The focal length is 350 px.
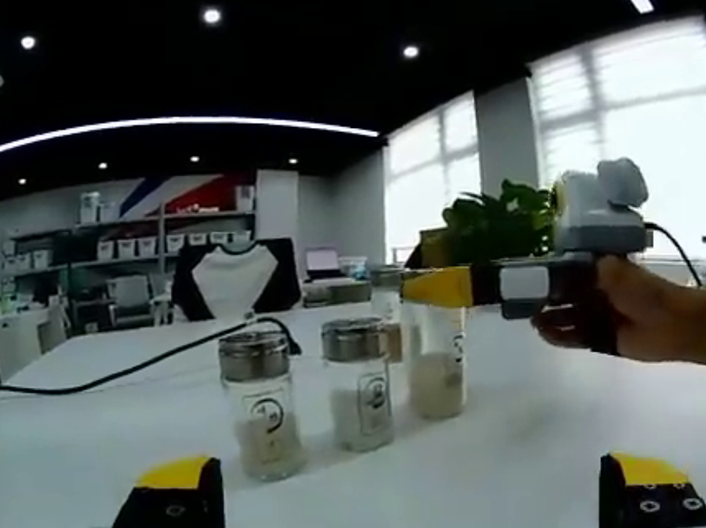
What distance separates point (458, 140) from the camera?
10.821ft

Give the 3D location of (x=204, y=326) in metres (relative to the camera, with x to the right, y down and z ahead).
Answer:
(-0.408, 0.155, 0.870)

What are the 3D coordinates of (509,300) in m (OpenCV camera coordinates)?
(0.100, 0.022, 0.204)

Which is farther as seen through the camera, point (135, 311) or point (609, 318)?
point (135, 311)

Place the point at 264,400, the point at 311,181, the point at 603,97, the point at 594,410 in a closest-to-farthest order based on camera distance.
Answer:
the point at 264,400 → the point at 594,410 → the point at 603,97 → the point at 311,181

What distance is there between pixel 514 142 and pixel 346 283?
190.2 cm

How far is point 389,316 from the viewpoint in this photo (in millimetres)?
440

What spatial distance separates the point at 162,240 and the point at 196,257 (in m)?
3.775

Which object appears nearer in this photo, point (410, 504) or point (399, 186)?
point (410, 504)

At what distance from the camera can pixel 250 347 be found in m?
0.184

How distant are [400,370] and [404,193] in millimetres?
3933

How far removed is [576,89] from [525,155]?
2.427 feet

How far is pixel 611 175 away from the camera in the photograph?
18.3 cm

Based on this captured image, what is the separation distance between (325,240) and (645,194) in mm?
5534

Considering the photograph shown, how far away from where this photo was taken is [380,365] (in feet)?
0.722

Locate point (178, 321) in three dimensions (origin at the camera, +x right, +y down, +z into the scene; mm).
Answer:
(-601, 172, 1061)

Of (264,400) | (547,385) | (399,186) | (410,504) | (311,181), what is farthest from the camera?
(311,181)

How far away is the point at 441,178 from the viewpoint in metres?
3.537

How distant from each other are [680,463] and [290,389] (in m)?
0.255

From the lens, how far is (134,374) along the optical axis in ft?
1.362

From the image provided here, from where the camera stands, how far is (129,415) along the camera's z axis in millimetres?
271

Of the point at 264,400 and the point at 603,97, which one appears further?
the point at 603,97

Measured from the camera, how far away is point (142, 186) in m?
4.545
